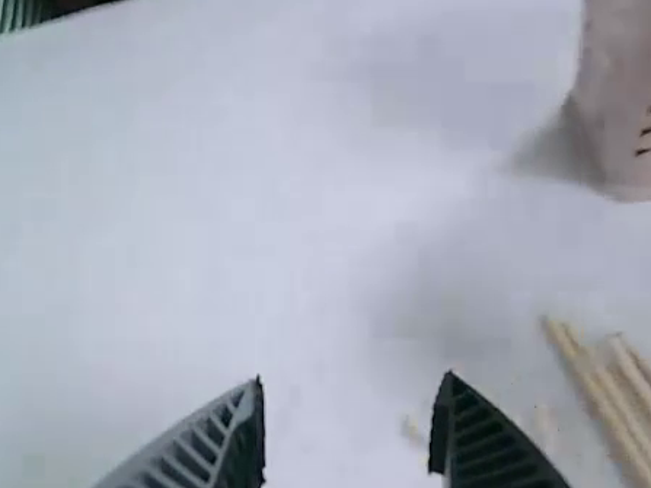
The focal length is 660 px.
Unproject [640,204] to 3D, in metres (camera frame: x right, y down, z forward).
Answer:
(0.130, -0.016, 0.284)

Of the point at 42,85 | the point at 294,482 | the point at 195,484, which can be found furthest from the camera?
the point at 42,85

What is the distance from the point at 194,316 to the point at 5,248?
0.404 ft

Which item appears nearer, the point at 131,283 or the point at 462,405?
the point at 462,405

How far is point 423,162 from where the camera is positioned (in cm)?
31.4

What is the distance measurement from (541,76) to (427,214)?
0.091 metres

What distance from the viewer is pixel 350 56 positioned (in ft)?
1.181

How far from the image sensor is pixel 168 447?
0.108 m

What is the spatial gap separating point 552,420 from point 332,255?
0.370ft

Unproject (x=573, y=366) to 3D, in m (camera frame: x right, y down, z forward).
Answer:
(0.097, 0.048, 0.265)

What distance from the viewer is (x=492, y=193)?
29.7 centimetres

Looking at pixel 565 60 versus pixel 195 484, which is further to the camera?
pixel 565 60

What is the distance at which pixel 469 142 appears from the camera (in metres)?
0.314

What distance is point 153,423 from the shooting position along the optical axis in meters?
0.286

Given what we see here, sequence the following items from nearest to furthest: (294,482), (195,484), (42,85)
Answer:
1. (195,484)
2. (294,482)
3. (42,85)

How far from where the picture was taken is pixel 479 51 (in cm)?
34.3

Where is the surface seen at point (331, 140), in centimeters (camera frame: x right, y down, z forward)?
(0.3, -5.2, 33.3)

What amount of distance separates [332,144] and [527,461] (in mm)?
242

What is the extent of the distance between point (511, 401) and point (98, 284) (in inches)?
7.81

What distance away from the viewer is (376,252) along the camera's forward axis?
0.976 feet

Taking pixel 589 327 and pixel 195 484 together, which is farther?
pixel 589 327

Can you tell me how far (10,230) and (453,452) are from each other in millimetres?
310

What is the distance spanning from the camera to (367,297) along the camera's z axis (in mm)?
290
